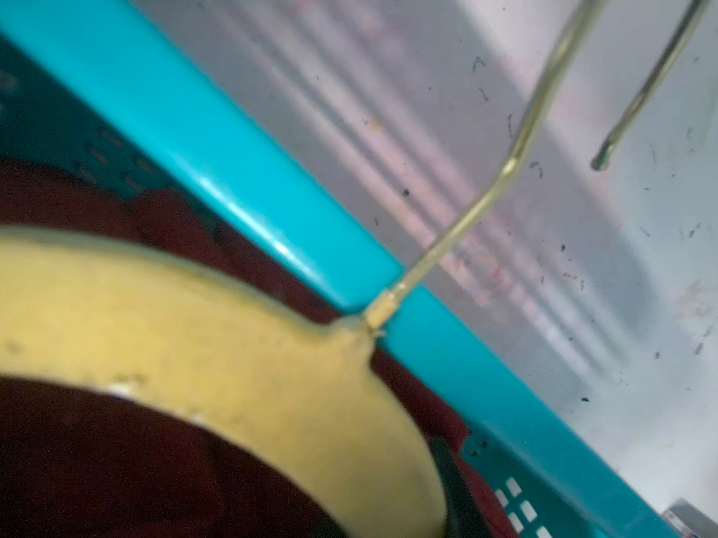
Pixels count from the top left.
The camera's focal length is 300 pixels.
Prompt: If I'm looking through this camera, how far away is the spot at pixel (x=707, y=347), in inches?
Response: ~6.9 inches

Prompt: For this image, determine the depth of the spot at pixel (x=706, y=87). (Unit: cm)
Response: ~13.6 centimetres

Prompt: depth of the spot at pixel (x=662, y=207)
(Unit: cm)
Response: ~15.0 centimetres

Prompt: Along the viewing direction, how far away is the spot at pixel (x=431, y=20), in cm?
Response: ~12.6 centimetres

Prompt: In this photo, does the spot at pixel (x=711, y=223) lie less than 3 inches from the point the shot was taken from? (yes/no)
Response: no

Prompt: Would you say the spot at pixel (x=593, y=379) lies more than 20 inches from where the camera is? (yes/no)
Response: no

